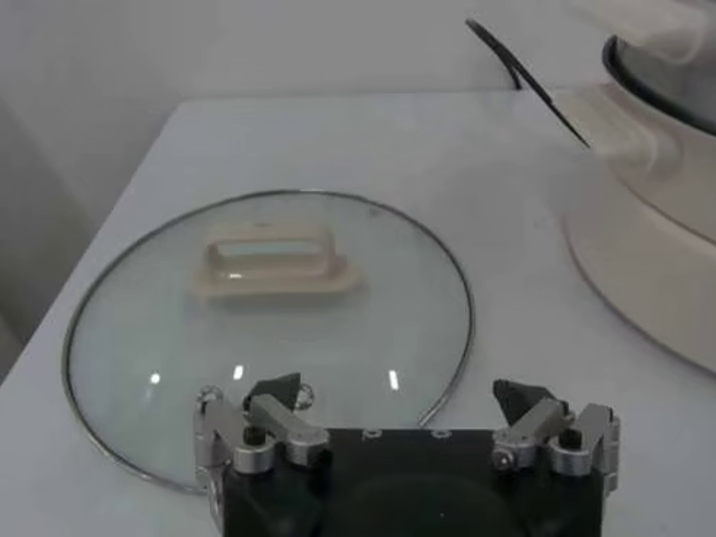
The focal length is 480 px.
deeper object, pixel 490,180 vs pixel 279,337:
pixel 490,180
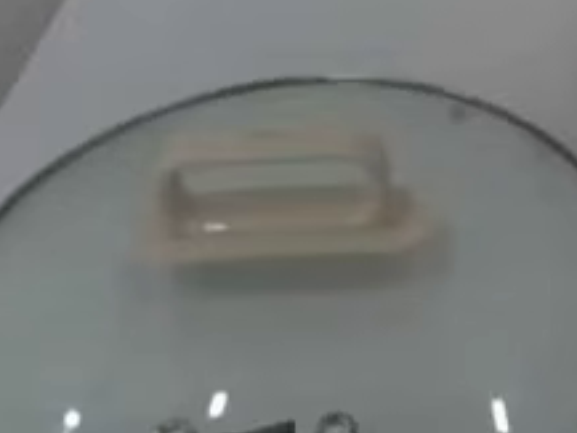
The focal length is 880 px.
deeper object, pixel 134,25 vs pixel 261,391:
pixel 134,25
